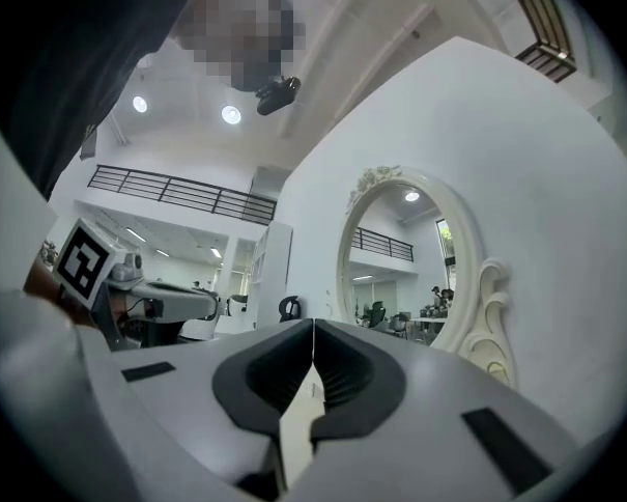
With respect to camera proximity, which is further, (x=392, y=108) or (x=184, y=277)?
(x=184, y=277)

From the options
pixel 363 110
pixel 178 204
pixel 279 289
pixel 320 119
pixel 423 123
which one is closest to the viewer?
pixel 423 123

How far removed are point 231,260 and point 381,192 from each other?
3.419 metres

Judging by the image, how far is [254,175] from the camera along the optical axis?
14.564ft

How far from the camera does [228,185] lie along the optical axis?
398.9cm

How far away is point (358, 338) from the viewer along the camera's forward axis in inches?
3.17

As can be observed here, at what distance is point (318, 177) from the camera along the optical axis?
129.5 centimetres

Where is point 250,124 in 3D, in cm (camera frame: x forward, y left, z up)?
(381.7, 197.3, 386.1)

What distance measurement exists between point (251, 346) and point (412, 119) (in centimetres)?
76.5

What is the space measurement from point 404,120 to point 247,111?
17.034ft

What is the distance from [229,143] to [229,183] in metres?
1.532

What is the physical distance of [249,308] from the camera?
6.761ft

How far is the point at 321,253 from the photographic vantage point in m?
0.942

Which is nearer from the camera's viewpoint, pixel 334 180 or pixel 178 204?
pixel 334 180

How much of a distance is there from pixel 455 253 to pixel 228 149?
6.053m

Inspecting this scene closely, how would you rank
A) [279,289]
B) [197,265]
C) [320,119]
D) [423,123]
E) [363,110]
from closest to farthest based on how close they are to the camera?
[423,123]
[363,110]
[279,289]
[320,119]
[197,265]

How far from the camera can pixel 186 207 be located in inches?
122.01

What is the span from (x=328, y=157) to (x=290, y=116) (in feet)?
13.704

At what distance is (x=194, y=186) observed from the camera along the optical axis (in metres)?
3.378

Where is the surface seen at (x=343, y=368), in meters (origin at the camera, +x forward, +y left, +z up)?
(0.075, -0.016, -0.066)

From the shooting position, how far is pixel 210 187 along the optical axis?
3535mm

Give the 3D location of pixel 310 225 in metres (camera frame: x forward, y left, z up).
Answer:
(1.243, 0.026, 0.205)

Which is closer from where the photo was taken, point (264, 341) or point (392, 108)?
point (264, 341)
